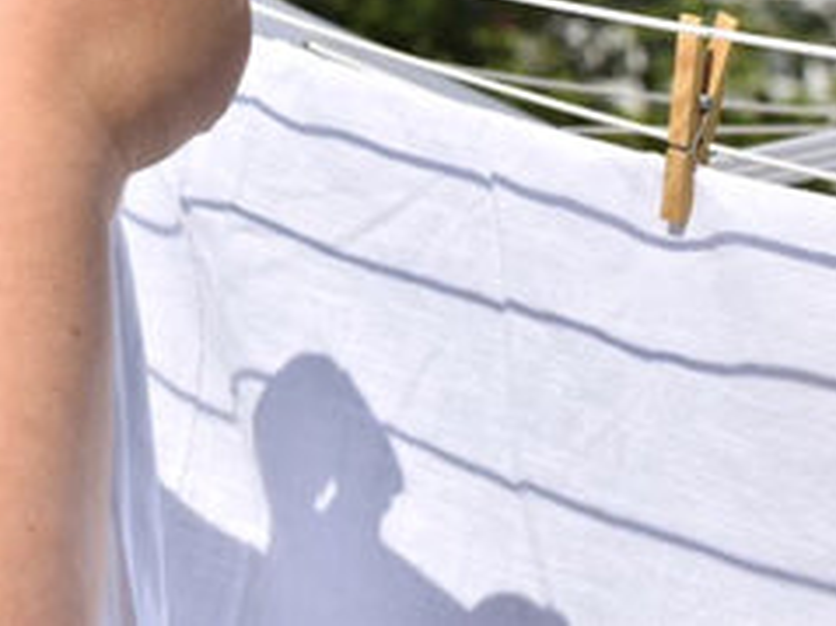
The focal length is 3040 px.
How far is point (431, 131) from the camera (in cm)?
99.4
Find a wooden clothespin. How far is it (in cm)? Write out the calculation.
Pixel: (694, 113)
Edges: (673, 232), (718, 12)
Size in pixels = √((718 - 673)² + (232 - 12)²) = 225 px
Actual size ≈ 7.2 cm
Depth = focal length × actual size / size in pixels = 3040 × 7.2 / 225 = 97.3 cm
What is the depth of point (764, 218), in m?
0.96
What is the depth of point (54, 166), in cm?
73.2
